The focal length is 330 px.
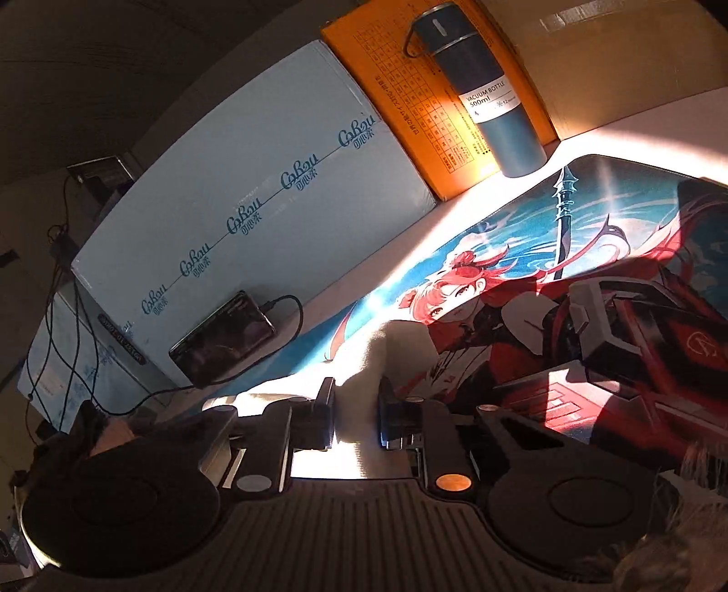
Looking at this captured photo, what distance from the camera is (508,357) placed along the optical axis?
175 mm

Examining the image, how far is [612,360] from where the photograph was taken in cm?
12.6

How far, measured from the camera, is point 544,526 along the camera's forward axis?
0.04 meters

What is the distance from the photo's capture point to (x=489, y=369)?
17.8 centimetres

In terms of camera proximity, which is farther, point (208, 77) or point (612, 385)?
point (208, 77)

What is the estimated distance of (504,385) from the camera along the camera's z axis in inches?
6.38

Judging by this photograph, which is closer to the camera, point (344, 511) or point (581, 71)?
point (344, 511)

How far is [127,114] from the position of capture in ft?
8.73

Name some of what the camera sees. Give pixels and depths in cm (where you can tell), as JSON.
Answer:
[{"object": "pale blue box", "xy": [255, 191], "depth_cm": 37.8}, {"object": "cloth", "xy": [400, 346]}, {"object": "orange box", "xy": [409, 94], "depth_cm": 35.6}, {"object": "phone", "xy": [223, 337], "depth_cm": 42.0}, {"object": "blue bottle", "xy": [492, 94], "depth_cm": 29.4}]

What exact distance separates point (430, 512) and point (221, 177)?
1.314 ft

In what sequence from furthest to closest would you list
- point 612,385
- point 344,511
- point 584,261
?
point 584,261
point 612,385
point 344,511

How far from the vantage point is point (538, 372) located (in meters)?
0.15

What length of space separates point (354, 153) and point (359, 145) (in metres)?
0.01

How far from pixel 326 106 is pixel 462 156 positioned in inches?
7.08

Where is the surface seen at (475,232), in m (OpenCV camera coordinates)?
(0.121, -0.069, 0.311)

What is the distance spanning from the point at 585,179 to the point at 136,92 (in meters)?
3.78

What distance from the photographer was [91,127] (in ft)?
7.45

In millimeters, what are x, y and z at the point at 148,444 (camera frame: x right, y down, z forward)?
(-47, 33, 64)
